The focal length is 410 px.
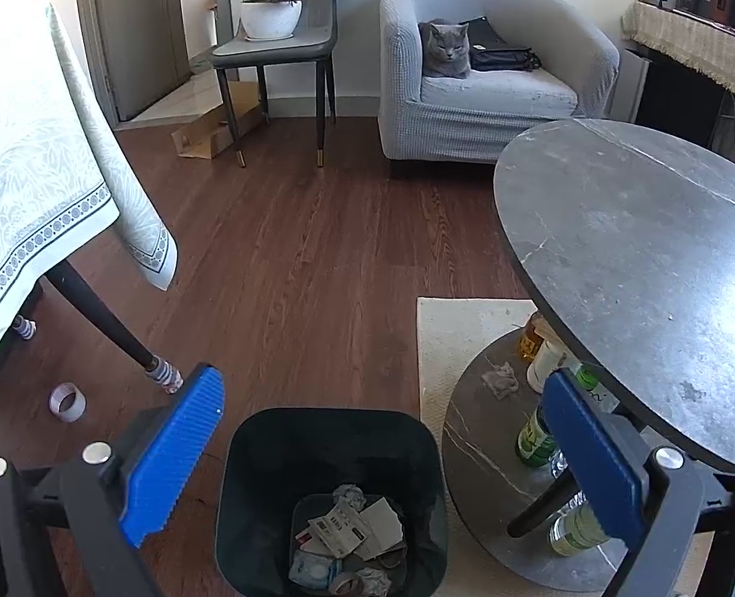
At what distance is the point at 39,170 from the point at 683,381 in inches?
22.43

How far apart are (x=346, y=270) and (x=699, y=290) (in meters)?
0.835

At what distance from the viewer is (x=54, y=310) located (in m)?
0.902

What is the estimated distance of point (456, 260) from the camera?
3.341 feet

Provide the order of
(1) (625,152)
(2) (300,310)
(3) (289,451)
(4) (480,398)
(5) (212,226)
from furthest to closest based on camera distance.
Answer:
1. (5) (212,226)
2. (2) (300,310)
3. (4) (480,398)
4. (3) (289,451)
5. (1) (625,152)

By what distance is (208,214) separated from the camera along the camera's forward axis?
1184mm

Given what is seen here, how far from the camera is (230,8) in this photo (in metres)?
1.340

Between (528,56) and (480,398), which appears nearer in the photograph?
(480,398)

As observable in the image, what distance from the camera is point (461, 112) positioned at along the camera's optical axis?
1.028 metres

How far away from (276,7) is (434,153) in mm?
712

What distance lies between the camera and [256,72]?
155.1 centimetres

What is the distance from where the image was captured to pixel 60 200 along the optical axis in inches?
13.65

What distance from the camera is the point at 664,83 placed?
1.132 meters

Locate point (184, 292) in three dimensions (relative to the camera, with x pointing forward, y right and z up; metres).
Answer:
(0.957, -0.461, 0.007)

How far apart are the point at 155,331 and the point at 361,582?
27.51 inches

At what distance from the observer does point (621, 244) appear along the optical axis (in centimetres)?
25.5

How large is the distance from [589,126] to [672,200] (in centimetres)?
16.3

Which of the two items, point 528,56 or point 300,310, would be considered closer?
point 300,310

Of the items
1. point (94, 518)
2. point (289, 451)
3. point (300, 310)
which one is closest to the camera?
point (94, 518)

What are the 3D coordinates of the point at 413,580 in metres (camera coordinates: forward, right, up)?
(0.479, 0.060, -0.403)

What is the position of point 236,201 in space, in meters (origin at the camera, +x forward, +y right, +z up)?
(1.226, -0.419, 0.299)

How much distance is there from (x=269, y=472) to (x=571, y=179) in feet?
1.618

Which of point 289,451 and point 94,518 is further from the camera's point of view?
point 289,451
